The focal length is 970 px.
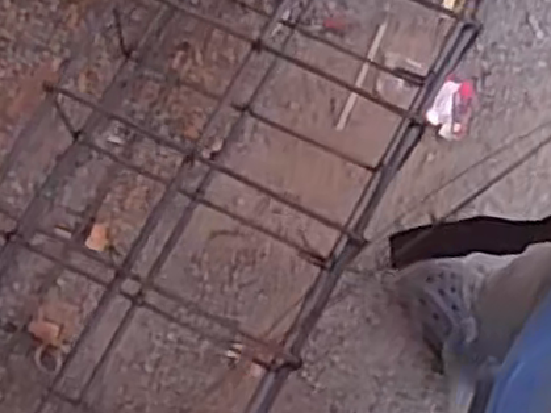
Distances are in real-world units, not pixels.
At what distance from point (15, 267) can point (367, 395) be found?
0.49m

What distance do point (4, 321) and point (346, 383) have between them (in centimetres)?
45.6

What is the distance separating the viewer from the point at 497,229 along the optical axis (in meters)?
0.56

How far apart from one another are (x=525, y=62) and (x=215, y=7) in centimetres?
44.1

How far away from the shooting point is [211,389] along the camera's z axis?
1.26 metres

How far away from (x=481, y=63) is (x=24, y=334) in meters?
0.73

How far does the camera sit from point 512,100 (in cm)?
136.4

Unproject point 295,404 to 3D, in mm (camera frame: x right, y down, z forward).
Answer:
(25, 257, 1256)

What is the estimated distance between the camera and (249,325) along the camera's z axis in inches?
50.36

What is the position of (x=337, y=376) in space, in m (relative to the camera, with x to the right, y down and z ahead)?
(0.080, 0.223, 1.271)

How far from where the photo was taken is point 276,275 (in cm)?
129.9

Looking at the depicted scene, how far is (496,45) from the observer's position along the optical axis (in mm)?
1368

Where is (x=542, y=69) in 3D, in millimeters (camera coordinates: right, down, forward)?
(373, -192, 1373)

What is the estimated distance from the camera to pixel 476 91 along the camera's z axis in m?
1.36

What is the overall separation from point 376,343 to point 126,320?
0.33 meters

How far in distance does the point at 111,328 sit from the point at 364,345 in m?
0.33

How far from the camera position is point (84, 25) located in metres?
1.34

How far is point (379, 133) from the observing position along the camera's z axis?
4.375 feet
